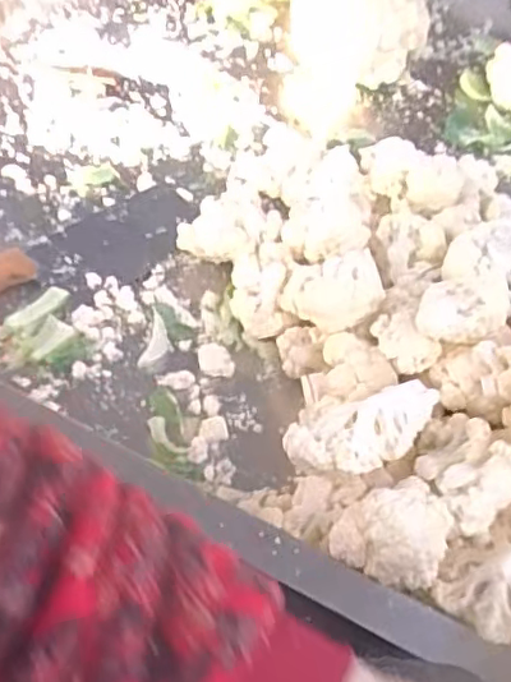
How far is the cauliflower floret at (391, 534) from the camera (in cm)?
46.5
